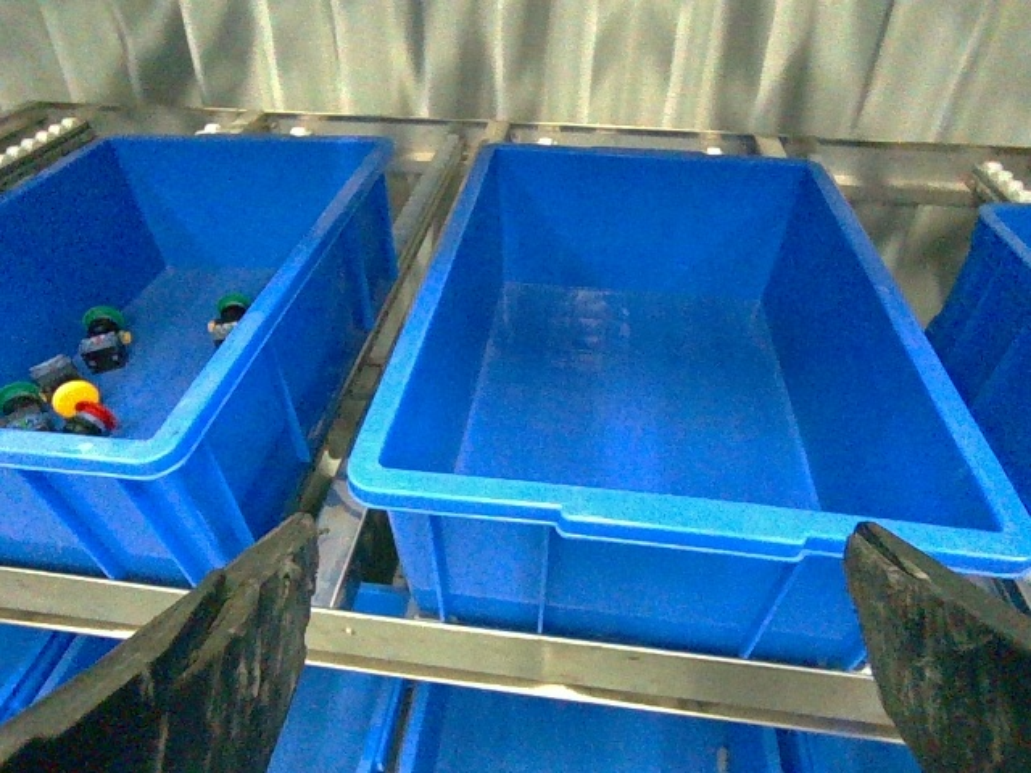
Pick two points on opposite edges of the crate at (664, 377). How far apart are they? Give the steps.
True size ≈ 35.0 cm
Edge pixels: (389, 364), (980, 433)
Size in the image = √((980 - 389)² + (433 - 364)²) = 595 px
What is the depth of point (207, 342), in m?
0.696
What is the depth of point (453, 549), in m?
0.376
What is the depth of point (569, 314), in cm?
75.6
